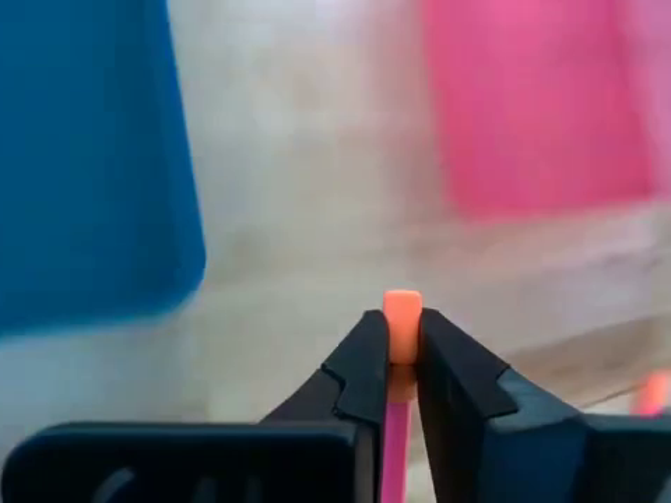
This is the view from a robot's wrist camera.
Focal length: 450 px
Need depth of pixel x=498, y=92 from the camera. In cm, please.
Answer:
28.3 centimetres
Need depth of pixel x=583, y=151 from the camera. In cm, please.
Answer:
29.6 centimetres
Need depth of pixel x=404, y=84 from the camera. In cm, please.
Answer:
26.6 centimetres
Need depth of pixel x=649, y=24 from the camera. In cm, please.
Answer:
30.8 centimetres
